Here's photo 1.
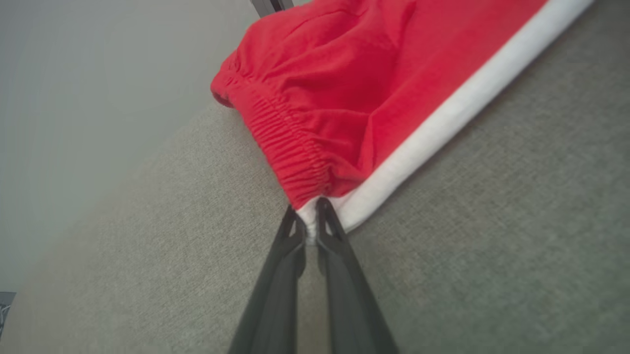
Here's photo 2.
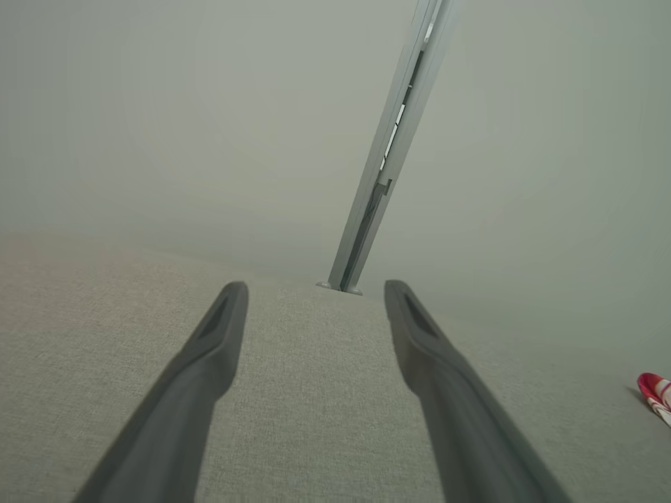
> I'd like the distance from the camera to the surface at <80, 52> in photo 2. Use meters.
Looks like 0.591 meters.
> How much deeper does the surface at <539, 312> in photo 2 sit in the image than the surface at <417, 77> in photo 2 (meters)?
Just about 0.191 meters.
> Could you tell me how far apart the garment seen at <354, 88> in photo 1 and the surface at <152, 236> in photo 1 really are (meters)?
They're about 0.171 meters apart.
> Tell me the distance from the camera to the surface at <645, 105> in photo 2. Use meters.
I'd say 0.676 meters.
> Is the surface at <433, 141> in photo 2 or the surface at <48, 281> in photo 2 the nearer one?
The nearer one is the surface at <48, 281> in photo 2.
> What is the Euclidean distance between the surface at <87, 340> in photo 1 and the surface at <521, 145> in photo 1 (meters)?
Just about 0.283 meters.
